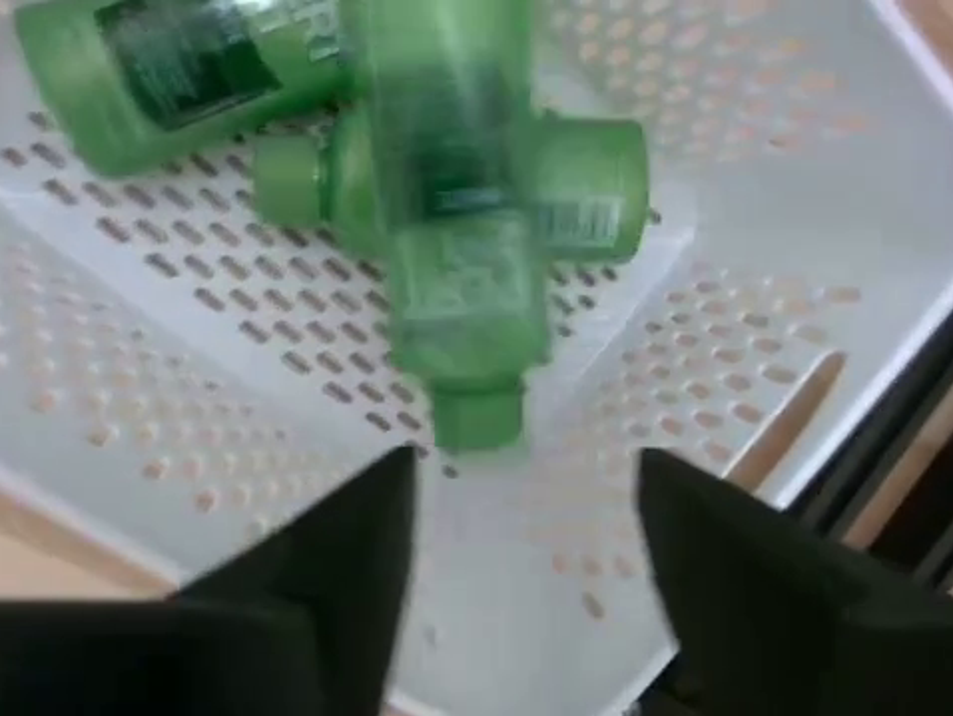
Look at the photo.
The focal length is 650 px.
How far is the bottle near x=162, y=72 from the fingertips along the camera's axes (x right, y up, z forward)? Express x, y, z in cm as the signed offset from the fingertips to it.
-7.4, 7.9, 2.5

